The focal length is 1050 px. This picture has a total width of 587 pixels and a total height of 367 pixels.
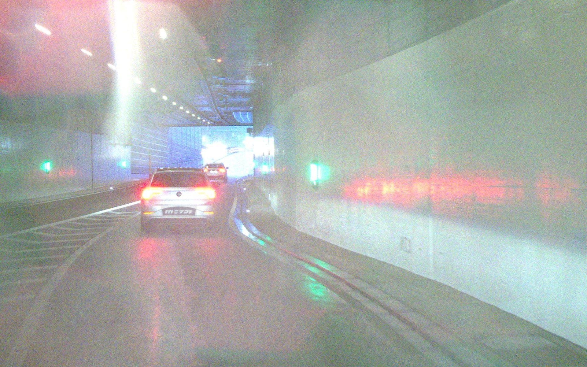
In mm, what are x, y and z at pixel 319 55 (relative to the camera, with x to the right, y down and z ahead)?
(554, -2471, 20962)

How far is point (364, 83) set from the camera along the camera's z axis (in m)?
17.1

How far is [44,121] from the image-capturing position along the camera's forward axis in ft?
142

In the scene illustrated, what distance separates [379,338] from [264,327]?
1241mm

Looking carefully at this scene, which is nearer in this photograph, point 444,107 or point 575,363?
point 575,363

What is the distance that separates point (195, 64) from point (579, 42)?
2986cm

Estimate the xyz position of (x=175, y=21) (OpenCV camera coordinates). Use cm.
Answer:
(-286, -389, 2590)

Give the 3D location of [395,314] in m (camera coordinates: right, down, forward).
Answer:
(1.09, 1.40, 10.99)

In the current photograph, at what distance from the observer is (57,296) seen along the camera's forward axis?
12.3 meters

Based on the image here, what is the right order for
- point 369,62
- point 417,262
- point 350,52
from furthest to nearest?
point 350,52 → point 369,62 → point 417,262

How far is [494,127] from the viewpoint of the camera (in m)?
10.8

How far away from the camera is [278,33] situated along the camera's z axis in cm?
2862

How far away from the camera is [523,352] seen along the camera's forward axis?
8.51 meters

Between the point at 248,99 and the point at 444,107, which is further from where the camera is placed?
the point at 248,99

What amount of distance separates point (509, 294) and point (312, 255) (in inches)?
290

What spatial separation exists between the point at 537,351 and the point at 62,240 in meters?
14.1

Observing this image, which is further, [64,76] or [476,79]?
[64,76]

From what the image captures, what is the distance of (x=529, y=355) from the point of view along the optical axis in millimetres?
8414

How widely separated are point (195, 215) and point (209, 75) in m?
19.0

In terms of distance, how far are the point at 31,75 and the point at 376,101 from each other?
2693 centimetres

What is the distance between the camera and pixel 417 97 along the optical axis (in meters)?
13.8

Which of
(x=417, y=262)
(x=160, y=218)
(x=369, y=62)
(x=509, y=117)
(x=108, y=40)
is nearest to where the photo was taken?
(x=509, y=117)

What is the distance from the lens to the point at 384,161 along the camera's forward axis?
16.0m
